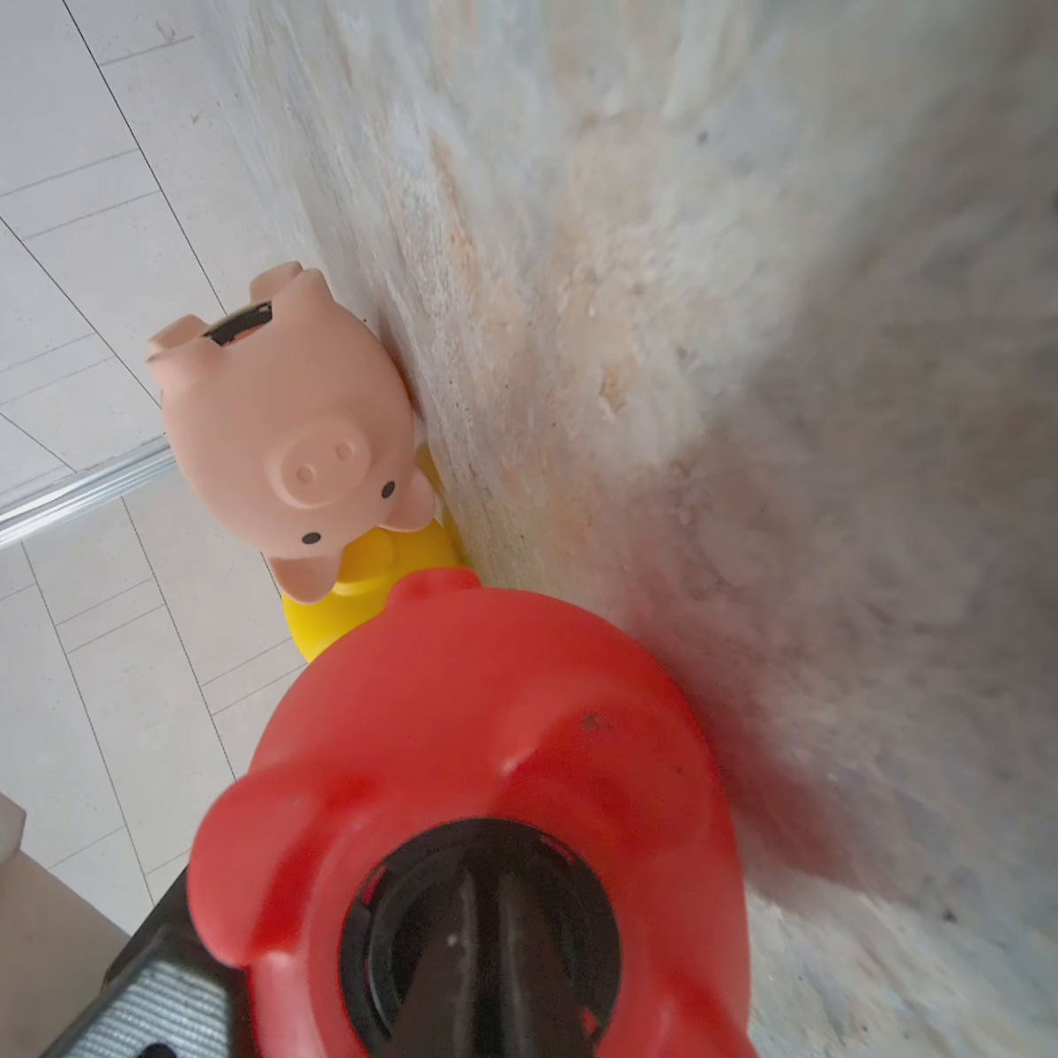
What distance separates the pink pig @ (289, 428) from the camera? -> around 22.0 cm
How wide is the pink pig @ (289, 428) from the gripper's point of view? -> around 9.2 cm
